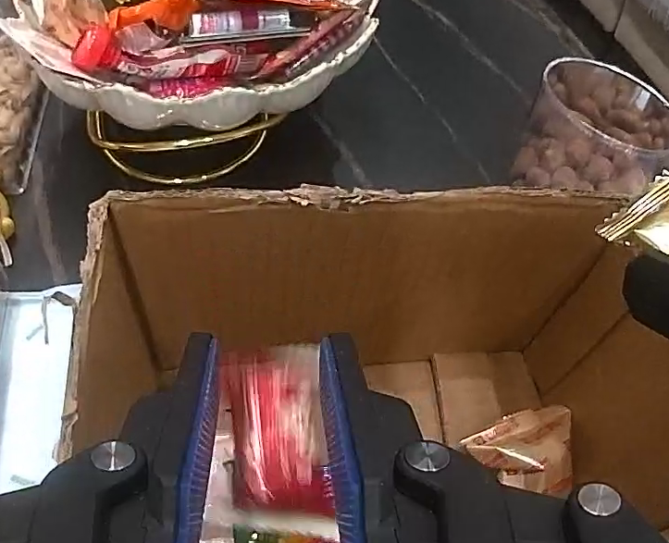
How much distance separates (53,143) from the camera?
16.52 inches

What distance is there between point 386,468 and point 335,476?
0.043 ft

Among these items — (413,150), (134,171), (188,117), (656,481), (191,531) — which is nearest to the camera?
(191,531)

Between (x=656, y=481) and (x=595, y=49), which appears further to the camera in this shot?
(x=595, y=49)

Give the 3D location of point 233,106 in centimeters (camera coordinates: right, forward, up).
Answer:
(-5.9, 32.2, 9.7)

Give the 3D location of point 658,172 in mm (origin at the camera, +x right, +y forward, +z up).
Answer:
(187, 286, 51)

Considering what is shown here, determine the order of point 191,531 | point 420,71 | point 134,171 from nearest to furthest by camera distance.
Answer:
1. point 191,531
2. point 134,171
3. point 420,71

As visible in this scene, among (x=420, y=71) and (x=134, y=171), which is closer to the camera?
(x=134, y=171)

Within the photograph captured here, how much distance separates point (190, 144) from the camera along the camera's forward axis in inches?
13.51

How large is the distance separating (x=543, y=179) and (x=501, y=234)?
4.20 inches

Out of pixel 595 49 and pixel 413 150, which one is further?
pixel 595 49

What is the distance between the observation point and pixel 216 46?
1.113 feet

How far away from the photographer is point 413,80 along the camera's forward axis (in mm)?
521

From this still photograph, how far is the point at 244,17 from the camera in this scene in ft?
1.12

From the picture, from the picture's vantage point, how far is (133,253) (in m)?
0.22

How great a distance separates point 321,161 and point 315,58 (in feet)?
0.34

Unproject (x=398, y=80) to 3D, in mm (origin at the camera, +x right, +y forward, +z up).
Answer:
(63, 519, 180)

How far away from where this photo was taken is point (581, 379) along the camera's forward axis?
288 millimetres

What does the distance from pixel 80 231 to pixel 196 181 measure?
9.5 centimetres

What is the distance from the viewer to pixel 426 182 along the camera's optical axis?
1.455ft

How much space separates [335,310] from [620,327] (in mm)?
142

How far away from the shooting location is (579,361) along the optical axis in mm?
290

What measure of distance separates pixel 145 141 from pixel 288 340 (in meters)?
0.20
